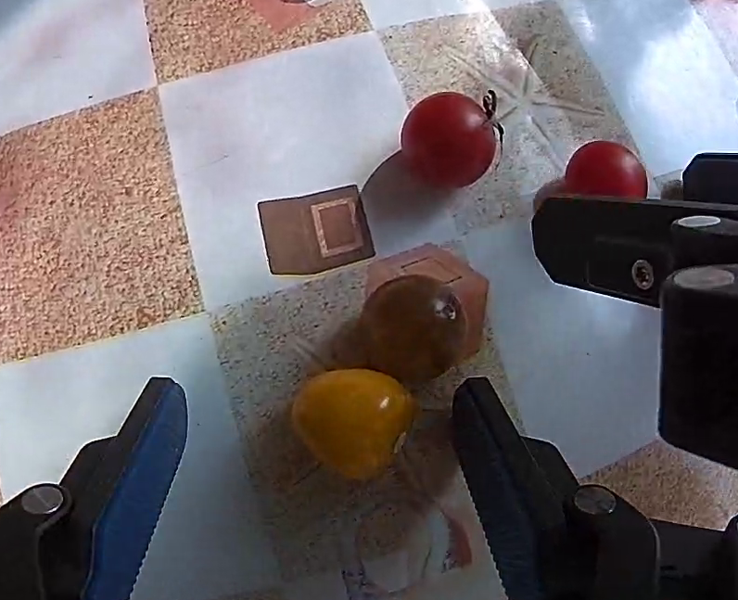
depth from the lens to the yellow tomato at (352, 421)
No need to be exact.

4 inches

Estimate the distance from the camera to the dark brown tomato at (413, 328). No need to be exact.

5 inches

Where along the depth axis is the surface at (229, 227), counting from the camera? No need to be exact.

5 inches

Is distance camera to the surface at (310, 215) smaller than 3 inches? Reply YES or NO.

NO

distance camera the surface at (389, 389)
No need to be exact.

4 inches

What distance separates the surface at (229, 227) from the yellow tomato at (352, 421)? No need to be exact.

2 inches

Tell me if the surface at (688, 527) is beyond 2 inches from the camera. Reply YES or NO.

YES

